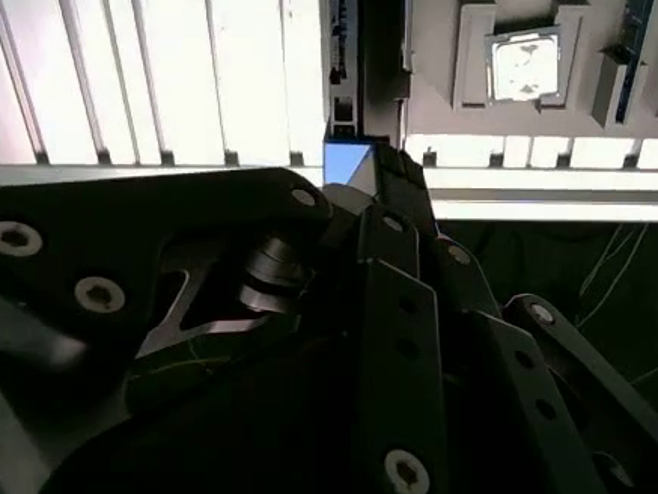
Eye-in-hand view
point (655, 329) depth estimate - 1.47 metres.
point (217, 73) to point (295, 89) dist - 0.04 metres.
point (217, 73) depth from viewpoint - 0.33 metres.
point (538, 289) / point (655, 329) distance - 0.35 metres.
